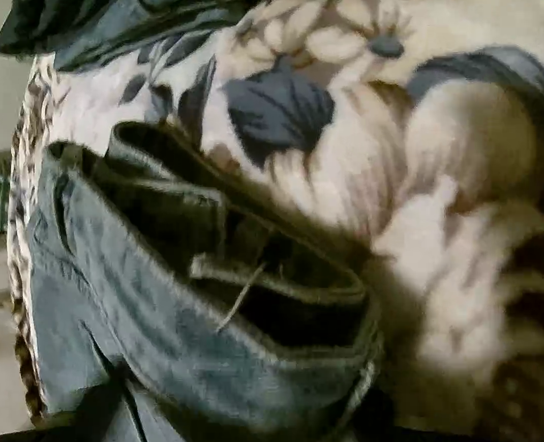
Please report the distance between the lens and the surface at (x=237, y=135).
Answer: Looking through the camera, the surface at (x=237, y=135) is about 127 mm away.
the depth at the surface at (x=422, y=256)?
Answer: The surface at (x=422, y=256) is at a depth of 83 mm.
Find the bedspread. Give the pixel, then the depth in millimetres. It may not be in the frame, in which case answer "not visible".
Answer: (x=408, y=144), 87 mm
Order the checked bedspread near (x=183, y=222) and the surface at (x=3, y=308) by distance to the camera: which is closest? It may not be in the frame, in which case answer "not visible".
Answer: not visible
